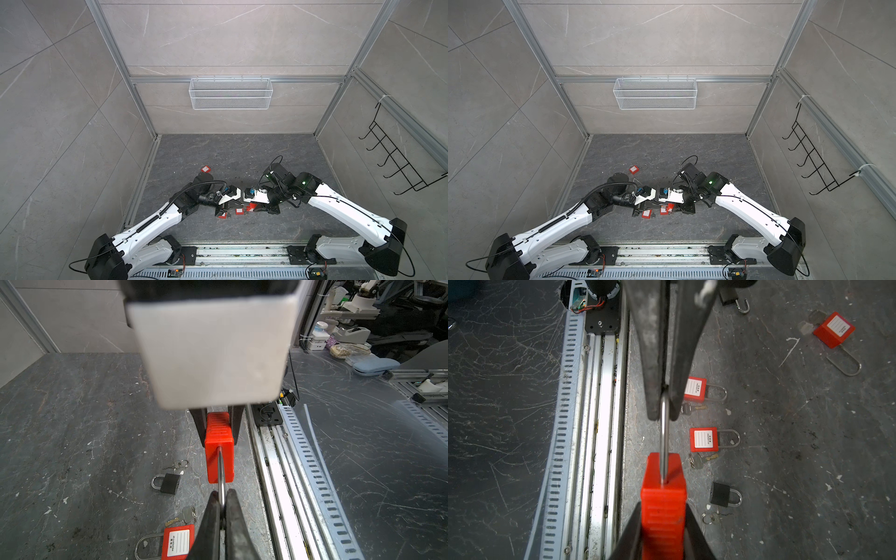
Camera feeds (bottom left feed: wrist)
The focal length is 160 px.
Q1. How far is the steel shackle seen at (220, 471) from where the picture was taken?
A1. 0.098 m.

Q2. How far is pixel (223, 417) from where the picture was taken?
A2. 0.137 m.

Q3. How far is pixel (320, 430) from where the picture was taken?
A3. 0.395 m.

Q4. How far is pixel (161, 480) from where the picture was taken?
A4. 0.306 m.

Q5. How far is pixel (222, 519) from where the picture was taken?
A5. 0.075 m.

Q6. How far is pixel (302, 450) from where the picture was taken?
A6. 0.357 m.

